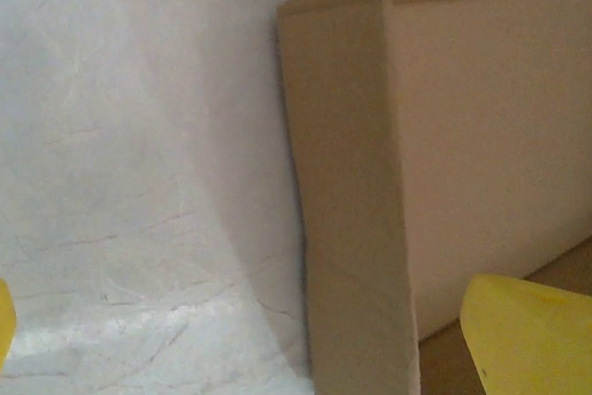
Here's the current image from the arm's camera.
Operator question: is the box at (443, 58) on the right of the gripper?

Yes.

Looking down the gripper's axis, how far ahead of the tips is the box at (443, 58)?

12.7 cm.

